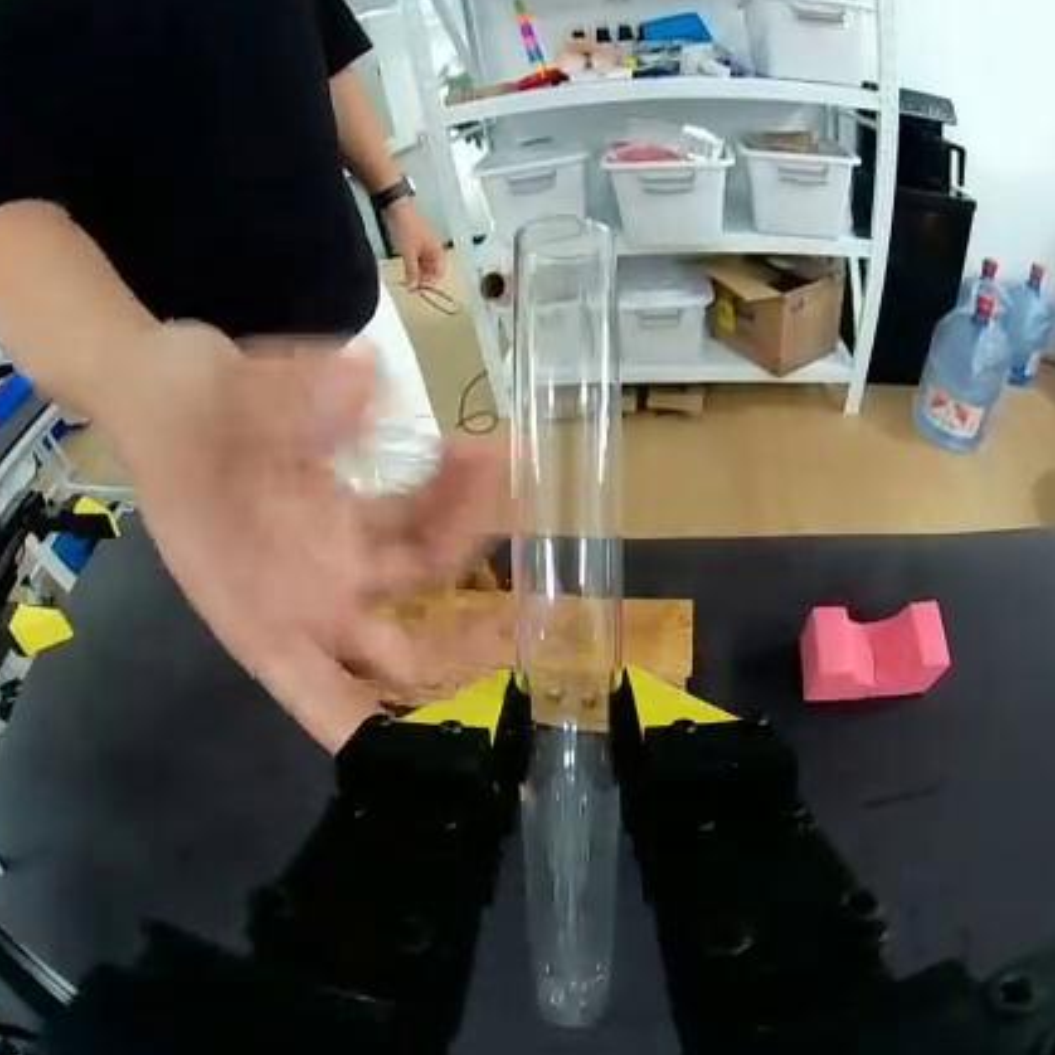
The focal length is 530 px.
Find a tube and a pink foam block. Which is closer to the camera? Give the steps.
Tube: at (562, 383), depth: about 12.3 cm
Pink foam block: at (895, 655), depth: about 24.7 cm
Compare the depths: 12.3 < 24.7
Closer to the camera: tube
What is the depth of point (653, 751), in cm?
8.4
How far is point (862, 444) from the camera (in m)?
1.448
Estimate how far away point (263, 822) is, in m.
0.231
